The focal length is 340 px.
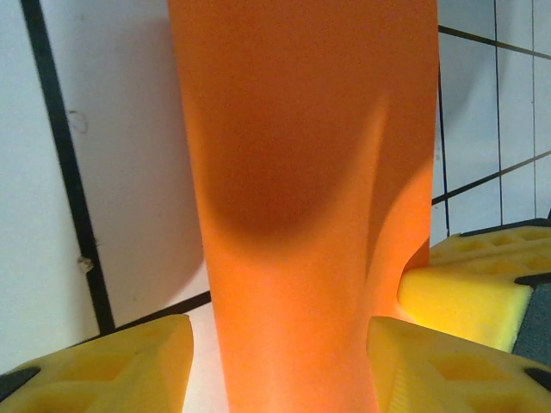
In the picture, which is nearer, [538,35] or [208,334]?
[208,334]

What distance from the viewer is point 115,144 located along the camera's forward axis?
8.8 centimetres

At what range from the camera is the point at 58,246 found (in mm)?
81

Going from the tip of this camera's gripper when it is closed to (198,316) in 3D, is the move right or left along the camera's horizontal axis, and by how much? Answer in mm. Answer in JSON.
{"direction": "left", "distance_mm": 25}

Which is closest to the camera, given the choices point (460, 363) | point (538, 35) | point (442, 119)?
point (460, 363)

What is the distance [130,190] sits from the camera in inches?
3.59

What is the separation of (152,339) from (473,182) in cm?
24.0

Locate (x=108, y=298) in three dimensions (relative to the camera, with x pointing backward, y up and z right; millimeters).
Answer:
(-89, -24, -44)

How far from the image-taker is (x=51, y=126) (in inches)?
3.12

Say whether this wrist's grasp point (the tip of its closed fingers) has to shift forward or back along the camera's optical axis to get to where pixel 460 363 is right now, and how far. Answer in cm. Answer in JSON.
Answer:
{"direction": "back", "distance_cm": 2.2}

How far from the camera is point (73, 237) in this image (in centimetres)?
8.3

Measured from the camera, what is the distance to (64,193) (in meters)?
0.082

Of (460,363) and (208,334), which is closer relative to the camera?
(460,363)

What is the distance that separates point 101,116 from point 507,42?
12.61 inches

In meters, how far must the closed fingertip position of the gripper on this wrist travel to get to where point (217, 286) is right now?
0.023

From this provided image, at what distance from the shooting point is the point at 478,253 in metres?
0.129

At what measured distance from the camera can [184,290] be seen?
0.337ft

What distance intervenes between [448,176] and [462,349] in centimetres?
16.5

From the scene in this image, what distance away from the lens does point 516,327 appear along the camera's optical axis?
3.91 inches

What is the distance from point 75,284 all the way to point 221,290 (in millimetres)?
38

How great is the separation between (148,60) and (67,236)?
2.01 inches

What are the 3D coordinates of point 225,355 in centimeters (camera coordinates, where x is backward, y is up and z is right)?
(-10.8, -4.7, -1.6)

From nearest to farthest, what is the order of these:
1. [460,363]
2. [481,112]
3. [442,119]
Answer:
1. [460,363]
2. [442,119]
3. [481,112]

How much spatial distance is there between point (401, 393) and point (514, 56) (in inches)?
12.79

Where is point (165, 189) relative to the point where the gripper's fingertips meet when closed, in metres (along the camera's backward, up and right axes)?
(-0.004, 0.040, -0.032)

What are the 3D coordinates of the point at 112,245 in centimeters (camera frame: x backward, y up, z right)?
(-8.9, -1.0, -4.2)
